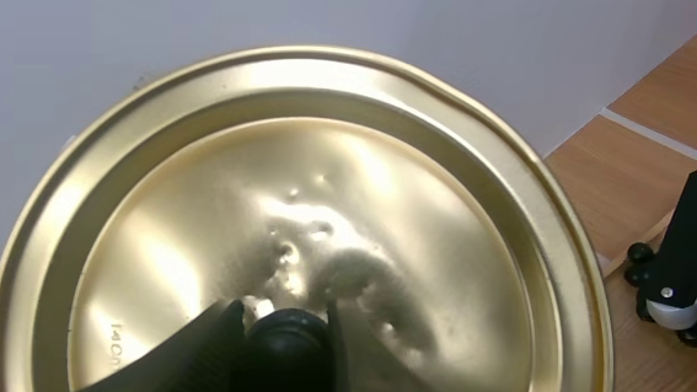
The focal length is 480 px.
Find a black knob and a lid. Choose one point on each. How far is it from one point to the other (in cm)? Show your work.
Black knob: at (283, 370), depth ~ 11.0 cm
Lid: at (274, 177), depth ~ 14.4 cm
Offset across the image ~ 4.7 cm
Depth offset = 14.4 - 11.0 = 3.4 cm
Distance = sqrt(offset across the image**2 + depth offset**2) = sqrt(4.7**2 + 3.4**2) = 5.8 cm
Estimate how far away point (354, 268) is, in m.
0.141
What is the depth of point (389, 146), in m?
0.143
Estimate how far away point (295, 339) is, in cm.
11.2
